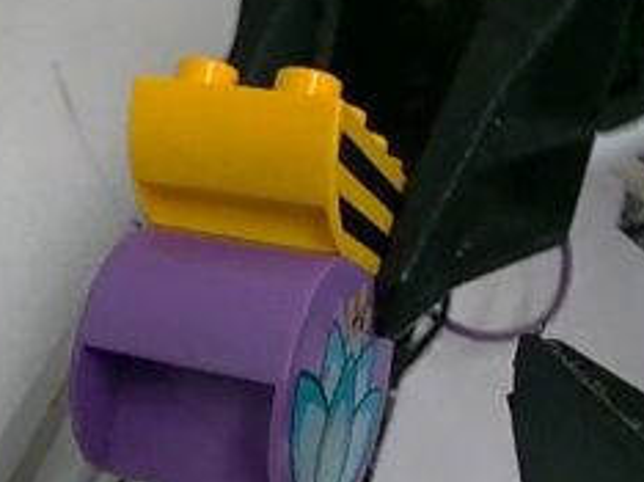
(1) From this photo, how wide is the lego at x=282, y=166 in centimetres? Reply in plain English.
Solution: The lego at x=282, y=166 has a width of 2.5 cm.
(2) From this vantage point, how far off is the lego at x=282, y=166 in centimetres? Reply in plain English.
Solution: From the lens, the lego at x=282, y=166 is about 15.1 cm away.
